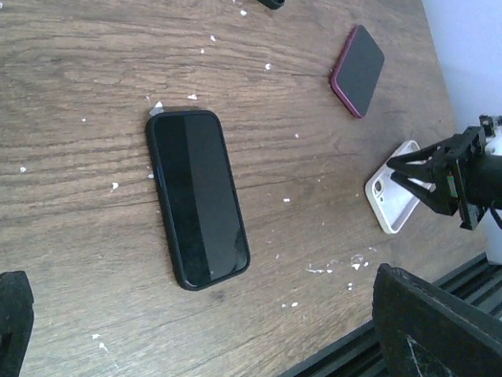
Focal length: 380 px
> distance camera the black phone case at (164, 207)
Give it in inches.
12.2 in.
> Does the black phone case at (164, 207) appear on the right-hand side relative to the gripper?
No.
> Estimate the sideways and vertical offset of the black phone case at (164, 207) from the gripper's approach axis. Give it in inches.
Left by 1.2 in, down by 3.8 in.
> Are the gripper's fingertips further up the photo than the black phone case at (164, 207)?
No.
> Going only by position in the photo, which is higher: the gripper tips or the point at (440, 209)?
The point at (440, 209).
